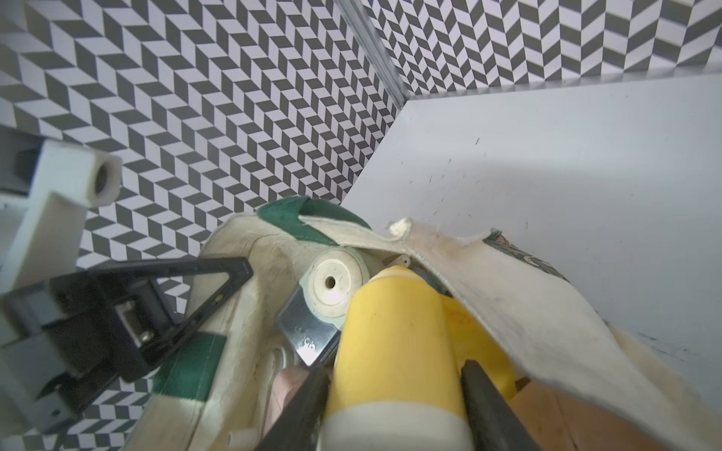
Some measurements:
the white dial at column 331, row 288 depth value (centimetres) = 18
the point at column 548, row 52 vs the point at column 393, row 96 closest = point at column 548, row 52
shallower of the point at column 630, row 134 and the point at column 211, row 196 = point at column 630, row 134
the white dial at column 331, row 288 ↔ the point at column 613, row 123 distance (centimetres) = 39
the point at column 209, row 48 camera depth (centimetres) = 41
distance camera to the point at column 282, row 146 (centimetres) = 52
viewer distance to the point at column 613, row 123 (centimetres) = 31
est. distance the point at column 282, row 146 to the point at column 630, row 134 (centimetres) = 54
